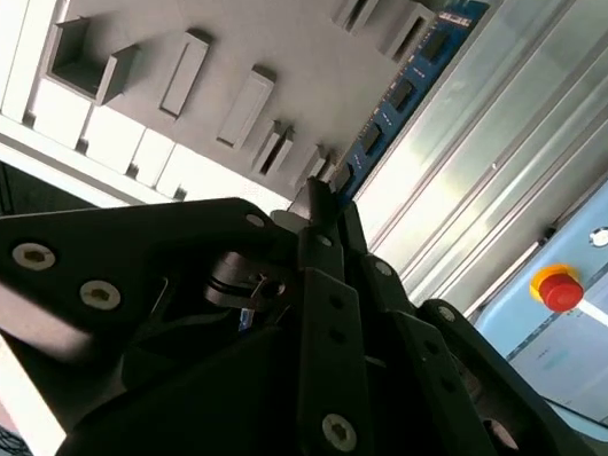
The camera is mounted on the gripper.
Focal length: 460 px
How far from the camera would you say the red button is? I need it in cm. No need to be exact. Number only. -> 34
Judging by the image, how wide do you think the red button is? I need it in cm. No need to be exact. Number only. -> 3
